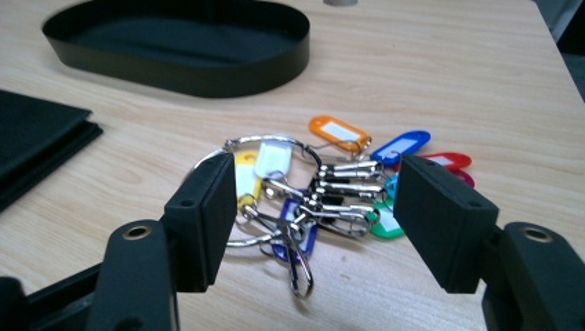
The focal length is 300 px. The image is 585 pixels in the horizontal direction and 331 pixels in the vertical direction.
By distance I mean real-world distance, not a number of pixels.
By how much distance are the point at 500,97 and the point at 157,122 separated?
0.279m

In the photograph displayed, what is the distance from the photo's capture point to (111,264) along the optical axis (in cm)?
5.7

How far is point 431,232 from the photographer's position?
0.267 feet

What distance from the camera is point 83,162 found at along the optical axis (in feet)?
0.676

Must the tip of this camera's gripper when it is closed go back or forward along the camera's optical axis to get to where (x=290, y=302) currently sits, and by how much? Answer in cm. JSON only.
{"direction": "forward", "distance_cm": 2.4}

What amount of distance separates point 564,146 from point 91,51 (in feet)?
1.268

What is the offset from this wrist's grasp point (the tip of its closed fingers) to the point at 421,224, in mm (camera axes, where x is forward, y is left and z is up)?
(-26, -29, -10)

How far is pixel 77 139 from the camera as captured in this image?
21.1 centimetres

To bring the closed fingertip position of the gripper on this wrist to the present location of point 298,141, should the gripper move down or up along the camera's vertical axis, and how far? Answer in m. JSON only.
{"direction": "up", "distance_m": 0.023}

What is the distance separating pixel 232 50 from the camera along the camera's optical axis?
316 mm

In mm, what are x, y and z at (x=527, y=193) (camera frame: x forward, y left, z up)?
(176, -140, -17)

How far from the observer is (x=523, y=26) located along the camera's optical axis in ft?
1.135

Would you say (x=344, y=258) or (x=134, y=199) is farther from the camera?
(x=134, y=199)

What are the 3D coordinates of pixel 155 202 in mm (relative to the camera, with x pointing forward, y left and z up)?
(179, 82, -22)

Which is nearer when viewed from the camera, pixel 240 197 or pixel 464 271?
pixel 464 271

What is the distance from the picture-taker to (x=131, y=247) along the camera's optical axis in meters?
0.061

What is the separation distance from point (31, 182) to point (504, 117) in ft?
1.093

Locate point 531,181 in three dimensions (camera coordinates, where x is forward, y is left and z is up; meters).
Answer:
(0.183, -0.147, -0.010)

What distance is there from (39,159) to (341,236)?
0.200 metres

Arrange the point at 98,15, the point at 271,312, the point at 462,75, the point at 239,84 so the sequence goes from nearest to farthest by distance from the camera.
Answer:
the point at 271,312 < the point at 239,84 < the point at 462,75 < the point at 98,15

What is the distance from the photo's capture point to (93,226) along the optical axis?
0.168 m

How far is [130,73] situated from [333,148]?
0.657ft

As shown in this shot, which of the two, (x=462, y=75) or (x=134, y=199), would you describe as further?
(x=462, y=75)

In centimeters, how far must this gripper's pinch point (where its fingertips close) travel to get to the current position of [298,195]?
5.6

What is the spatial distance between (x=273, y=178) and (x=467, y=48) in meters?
0.265

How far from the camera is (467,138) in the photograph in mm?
212

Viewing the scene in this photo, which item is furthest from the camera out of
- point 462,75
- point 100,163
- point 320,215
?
point 462,75
